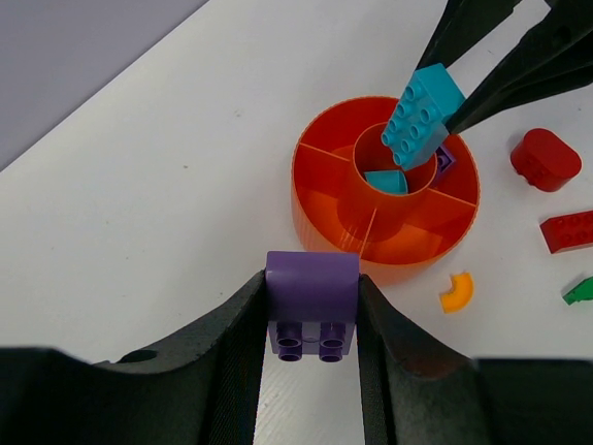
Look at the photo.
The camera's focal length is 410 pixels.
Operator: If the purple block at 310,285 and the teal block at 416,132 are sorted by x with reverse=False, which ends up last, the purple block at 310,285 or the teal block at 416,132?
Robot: The teal block.
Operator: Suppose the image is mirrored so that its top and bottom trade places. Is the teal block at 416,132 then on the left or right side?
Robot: Right.
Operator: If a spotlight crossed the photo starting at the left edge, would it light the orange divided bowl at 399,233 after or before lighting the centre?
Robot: After.
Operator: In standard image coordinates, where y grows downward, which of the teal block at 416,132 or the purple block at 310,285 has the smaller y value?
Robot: The teal block.
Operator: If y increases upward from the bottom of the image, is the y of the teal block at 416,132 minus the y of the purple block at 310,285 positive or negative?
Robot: Positive.
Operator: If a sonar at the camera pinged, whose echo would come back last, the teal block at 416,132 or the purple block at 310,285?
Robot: The teal block.
